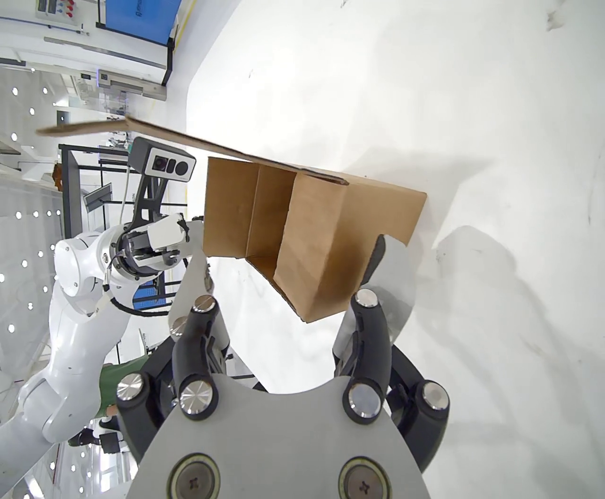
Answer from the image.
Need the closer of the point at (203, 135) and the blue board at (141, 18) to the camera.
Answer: the point at (203, 135)
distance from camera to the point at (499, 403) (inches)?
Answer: 4.4 inches
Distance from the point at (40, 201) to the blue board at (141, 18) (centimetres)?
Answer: 393.0 centimetres
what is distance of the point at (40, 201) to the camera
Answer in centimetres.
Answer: 416.2 centimetres
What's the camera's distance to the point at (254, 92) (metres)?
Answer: 0.315 metres
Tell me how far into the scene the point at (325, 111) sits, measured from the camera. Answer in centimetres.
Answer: 21.1 centimetres
